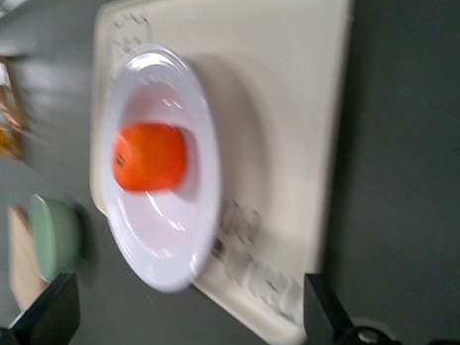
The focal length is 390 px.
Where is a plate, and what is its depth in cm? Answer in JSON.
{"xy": [172, 249], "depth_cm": 35.9}
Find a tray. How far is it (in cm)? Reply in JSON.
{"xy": [295, 79], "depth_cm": 25.9}
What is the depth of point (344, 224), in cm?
23.6
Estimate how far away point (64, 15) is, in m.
0.651
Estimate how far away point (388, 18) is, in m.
0.210
